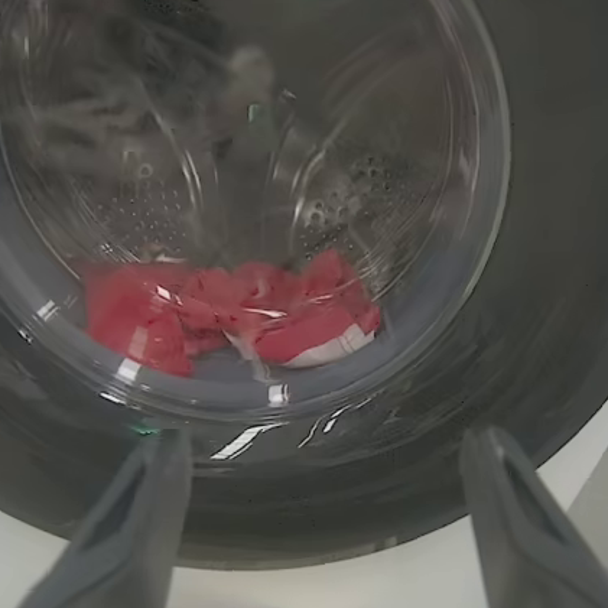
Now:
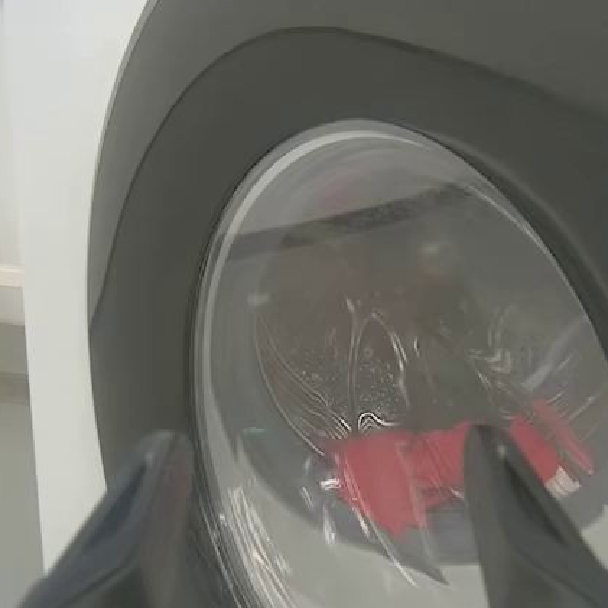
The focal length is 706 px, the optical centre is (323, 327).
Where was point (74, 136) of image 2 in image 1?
out of view
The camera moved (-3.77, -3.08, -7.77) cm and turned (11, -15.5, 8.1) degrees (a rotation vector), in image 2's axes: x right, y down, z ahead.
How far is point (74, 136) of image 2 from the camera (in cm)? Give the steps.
Match in image 1: out of view, so can't triangulate
Estimated depth ≈ 43.7 cm
